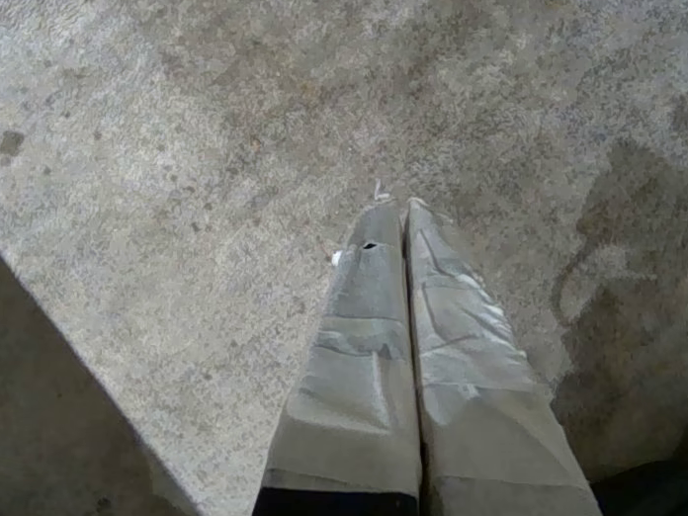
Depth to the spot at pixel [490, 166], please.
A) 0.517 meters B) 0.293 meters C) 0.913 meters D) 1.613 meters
A
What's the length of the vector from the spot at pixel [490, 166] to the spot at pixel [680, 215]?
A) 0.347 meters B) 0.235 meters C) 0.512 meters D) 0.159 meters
D
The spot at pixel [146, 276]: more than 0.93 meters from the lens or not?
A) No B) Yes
A
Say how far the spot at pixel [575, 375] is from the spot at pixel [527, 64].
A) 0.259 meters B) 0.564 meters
A
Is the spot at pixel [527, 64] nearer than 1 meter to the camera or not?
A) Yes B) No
A
